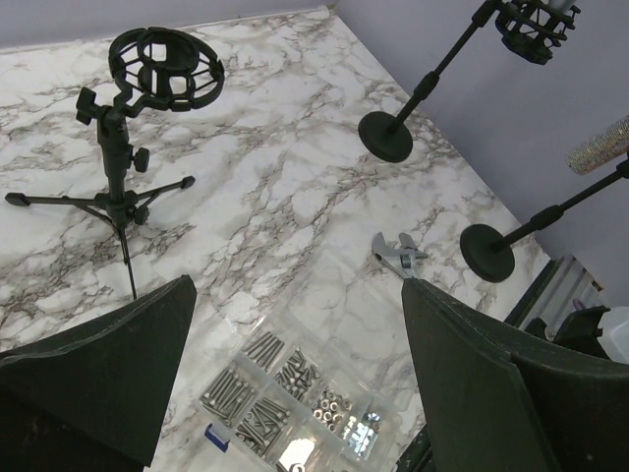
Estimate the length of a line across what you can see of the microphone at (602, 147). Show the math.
Actual span ~ 3.7 cm
Edges: (595, 135), (610, 159)
Span in pixels = sqrt((610 - 595)**2 + (159 - 135)**2) = 28 px
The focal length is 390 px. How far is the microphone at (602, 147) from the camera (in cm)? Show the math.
Distance = focal length * actual span / span in pixels = 390 * 3.7 / 28 = 51.5 cm
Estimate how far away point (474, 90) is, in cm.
75.3
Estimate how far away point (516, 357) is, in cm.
7.4
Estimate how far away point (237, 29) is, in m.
0.695
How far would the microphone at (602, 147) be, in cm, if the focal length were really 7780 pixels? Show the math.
Distance = focal length * actual span / span in pixels = 7780 * 3.7 / 28 = 1028.1 cm
